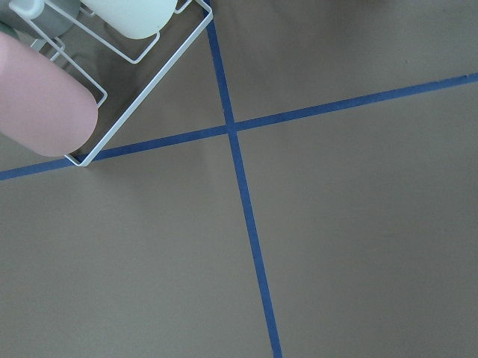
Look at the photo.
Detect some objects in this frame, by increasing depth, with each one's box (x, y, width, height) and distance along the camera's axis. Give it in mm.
1. pink cup: [0, 33, 98, 124], 277 mm
2. gray cup: [0, 0, 81, 38], 291 mm

